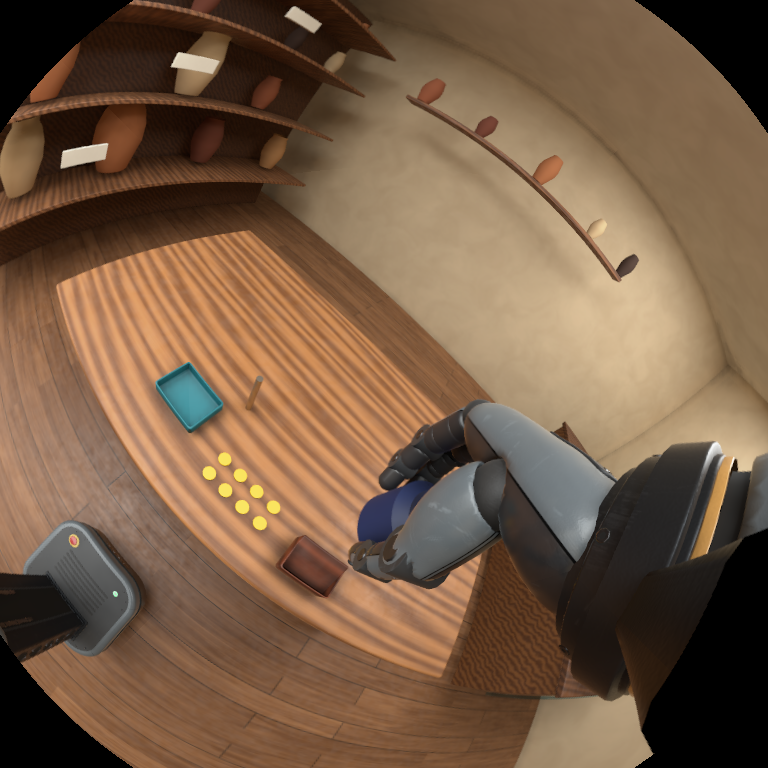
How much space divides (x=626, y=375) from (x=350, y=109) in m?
4.584

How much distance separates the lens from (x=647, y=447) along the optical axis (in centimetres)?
230.9

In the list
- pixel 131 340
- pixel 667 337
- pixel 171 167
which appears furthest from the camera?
pixel 667 337

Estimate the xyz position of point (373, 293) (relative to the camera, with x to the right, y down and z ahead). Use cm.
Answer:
(-12.0, -103.7, 305.1)

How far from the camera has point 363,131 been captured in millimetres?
2263

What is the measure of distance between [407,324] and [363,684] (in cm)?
319.9

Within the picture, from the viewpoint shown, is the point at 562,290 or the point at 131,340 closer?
the point at 131,340

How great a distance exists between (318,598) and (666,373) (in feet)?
12.973

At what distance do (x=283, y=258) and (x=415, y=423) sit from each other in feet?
7.596

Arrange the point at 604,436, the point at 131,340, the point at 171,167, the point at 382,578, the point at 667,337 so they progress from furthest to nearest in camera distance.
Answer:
the point at 604,436, the point at 667,337, the point at 171,167, the point at 131,340, the point at 382,578

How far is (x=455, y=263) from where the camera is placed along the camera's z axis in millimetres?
2732

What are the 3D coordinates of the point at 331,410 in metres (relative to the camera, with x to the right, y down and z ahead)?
(-0.151, 0.076, 0.785)

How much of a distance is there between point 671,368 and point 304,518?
395.6 cm

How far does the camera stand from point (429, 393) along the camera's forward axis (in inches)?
100.51

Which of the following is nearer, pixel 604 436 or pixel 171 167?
pixel 171 167

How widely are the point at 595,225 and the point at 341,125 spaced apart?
3003 millimetres

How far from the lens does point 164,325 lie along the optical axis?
583 millimetres

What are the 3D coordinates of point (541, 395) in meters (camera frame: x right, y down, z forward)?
(1.931, 0.141, 3.011)

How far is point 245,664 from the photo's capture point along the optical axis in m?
0.635

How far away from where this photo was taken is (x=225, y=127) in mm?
1507

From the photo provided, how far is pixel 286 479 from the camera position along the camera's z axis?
58.9cm

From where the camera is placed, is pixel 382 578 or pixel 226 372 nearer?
pixel 382 578

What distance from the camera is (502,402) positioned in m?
3.287
